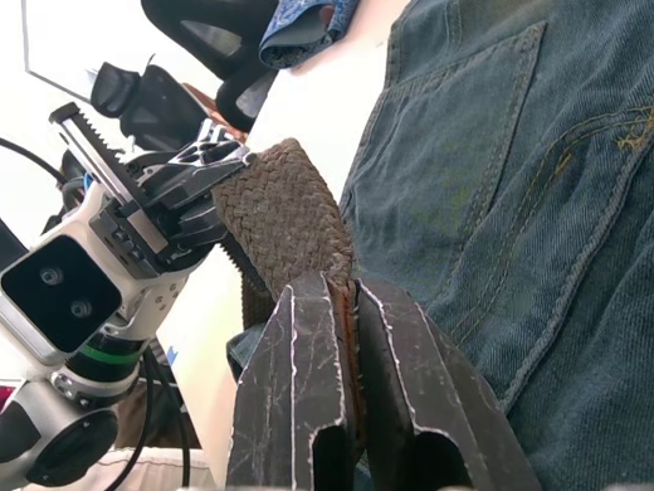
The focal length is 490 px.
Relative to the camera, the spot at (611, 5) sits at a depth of 23.4 cm.
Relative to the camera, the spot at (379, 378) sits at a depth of 7.2 cm.
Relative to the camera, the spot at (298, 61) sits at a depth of 71.0 cm.
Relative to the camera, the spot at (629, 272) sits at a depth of 16.0 cm.
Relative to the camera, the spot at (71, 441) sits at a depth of 32.8 cm.
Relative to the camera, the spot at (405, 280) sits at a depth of 28.7 cm.
